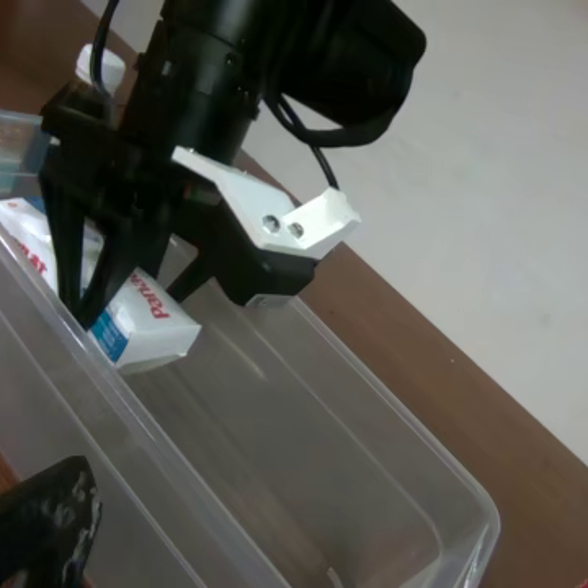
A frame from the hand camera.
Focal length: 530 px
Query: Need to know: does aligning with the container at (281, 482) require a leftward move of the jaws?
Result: Yep.
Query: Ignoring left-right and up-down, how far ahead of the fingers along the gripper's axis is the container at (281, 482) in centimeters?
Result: 16.9 cm.
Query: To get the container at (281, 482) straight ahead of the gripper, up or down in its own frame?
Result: Down.
